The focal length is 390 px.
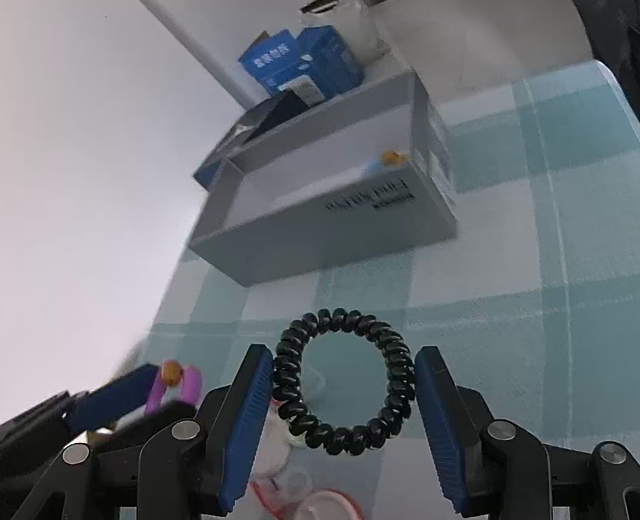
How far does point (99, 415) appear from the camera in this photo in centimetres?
15.7

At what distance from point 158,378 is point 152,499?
0.430ft

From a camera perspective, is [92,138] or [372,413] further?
[92,138]

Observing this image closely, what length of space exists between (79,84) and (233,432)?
3.867 feet

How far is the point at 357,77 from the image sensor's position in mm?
1394

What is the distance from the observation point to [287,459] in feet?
0.645

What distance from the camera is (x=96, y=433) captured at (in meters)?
0.162

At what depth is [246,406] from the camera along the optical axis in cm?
8.9

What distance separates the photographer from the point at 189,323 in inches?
13.21

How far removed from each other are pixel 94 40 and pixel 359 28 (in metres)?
0.996

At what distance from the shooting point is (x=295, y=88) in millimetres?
1342

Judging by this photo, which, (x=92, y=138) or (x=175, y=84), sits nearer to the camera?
(x=92, y=138)

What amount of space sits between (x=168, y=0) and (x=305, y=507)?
4.962 feet

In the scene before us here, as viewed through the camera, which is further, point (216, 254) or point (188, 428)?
point (216, 254)

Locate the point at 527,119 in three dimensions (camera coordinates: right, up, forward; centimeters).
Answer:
(13.9, 9.5, 22.1)

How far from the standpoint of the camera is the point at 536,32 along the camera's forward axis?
0.962m

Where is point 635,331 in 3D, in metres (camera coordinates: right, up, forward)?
(0.132, -0.031, 0.120)
